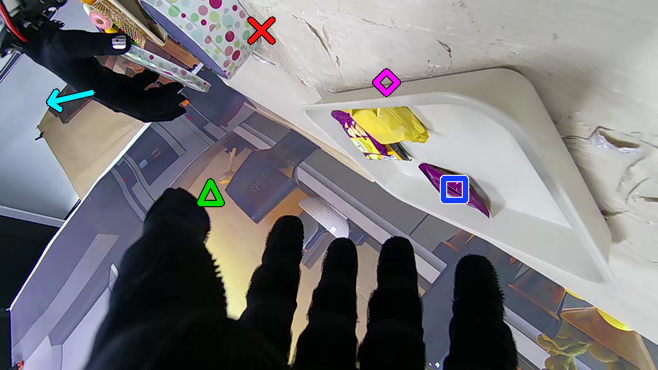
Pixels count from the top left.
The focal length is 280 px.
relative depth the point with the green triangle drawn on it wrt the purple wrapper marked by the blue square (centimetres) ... 47.8
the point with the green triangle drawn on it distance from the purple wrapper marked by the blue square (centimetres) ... 66.3
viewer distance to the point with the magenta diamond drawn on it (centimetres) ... 26.4
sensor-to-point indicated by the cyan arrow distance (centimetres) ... 251.4
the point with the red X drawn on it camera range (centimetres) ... 36.6
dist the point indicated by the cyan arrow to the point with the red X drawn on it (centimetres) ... 325.2
